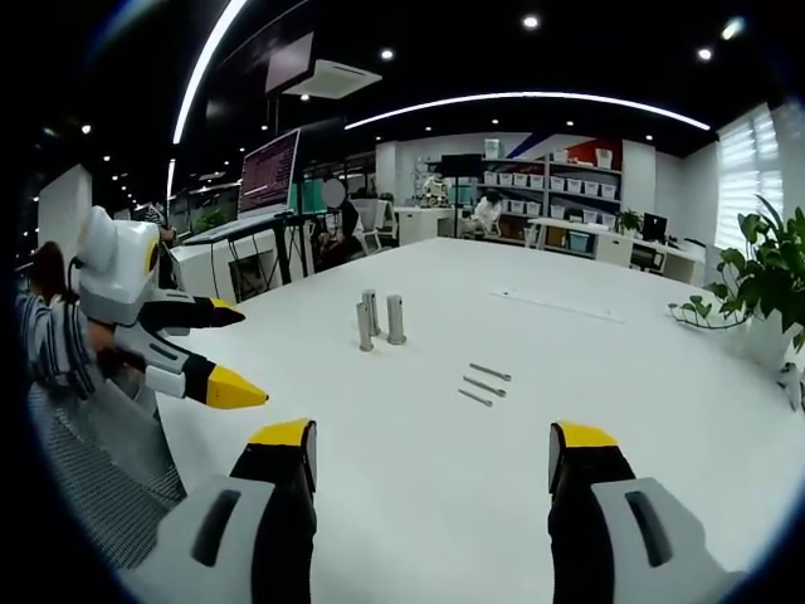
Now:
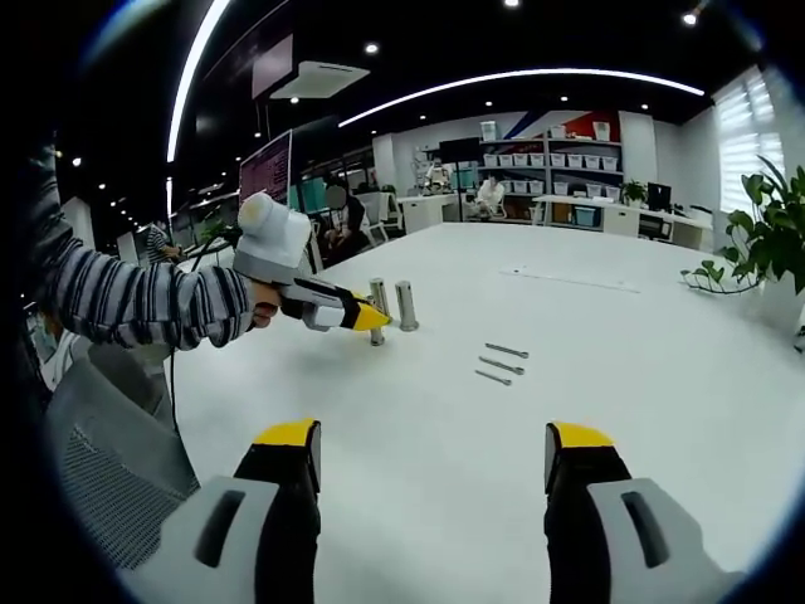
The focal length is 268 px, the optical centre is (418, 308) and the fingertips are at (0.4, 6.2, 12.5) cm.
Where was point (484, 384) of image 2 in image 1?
[467, 403]
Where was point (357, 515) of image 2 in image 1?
[345, 518]
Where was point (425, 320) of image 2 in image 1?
[411, 336]
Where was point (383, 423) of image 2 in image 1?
[369, 432]
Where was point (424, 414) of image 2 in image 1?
[408, 427]
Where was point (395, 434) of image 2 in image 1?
[381, 444]
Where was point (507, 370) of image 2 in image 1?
[489, 391]
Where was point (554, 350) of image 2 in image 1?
[536, 374]
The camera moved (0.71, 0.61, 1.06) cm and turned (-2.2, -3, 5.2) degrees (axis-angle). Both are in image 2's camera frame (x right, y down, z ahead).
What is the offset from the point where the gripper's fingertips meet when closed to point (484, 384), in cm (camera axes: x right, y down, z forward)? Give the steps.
Same point in image 1: (467, 403)
Lens distortion: small
Without the rotation = (467, 403) rotated by (2.2, 3, -5.2) degrees = (489, 387)
Parallax in x = 489 - 484 = 5 px, too small to triangulate
Depth by eye ≈ 24.3 cm
Right of the camera ≈ 6.3 cm
Down from the camera ≈ 7.3 cm
Offset = (right, down, depth) - fingertips = (6.3, 7.3, 24.3) - (0.4, 6.2, 12.5) = (5.9, 1.1, 11.8) cm
If I closed now, would that point be between the fingertips? no
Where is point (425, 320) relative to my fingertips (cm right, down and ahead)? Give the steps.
Same point in image 1: (411, 336)
Lens distortion: small
Without the rotation = (411, 336) rotated by (2.2, 3, -5.2) degrees = (427, 326)
Parallax in y = 326 - 320 = 6 px, too small to triangulate
Depth by eye ≈ 37.3 cm
Right of the camera = (x - centre x) * depth / focal length = (425 - 418) * 37.3 / 268 = 1.0 cm
Down from the camera = (y - centre y) * depth / focal length = (320 - 308) * 37.3 / 268 = 1.7 cm
Offset = (right, down, depth) - fingertips = (1.0, 1.7, 37.3) - (0.4, 6.2, 12.5) = (0.6, -4.5, 24.8) cm
If I closed now, would that point be between the fingertips? no
